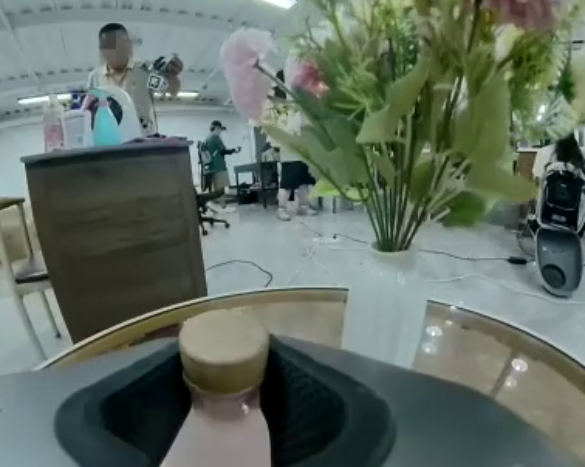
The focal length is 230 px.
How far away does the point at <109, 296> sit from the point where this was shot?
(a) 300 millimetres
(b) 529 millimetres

(b) 529 millimetres

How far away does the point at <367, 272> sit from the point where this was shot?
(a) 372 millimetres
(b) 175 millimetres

(b) 175 millimetres

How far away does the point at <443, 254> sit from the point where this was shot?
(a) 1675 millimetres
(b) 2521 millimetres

(a) 1675 millimetres

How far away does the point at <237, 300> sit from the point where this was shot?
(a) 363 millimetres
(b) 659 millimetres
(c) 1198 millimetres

(a) 363 millimetres

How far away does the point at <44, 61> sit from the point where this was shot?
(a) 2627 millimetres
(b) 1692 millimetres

(b) 1692 millimetres

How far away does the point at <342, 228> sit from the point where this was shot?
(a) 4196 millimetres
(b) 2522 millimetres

(b) 2522 millimetres

